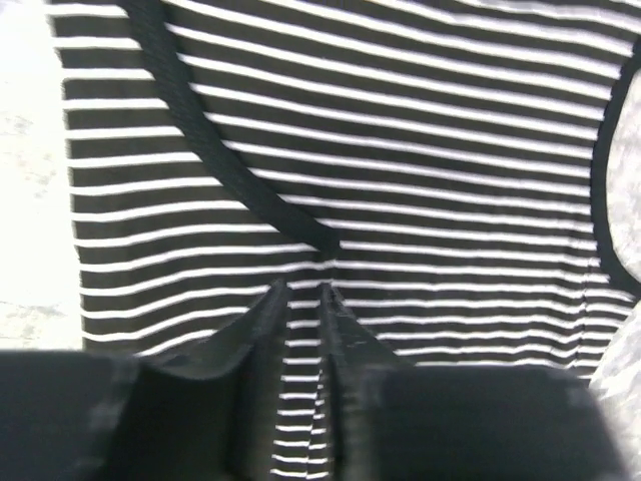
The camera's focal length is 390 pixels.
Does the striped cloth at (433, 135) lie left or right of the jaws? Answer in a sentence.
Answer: The striped cloth at (433, 135) lies to the gripper's right.
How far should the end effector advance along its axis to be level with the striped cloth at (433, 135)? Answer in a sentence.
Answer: The fingertips would draw level with the striped cloth at (433, 135) after a forward move of 0.075 m.
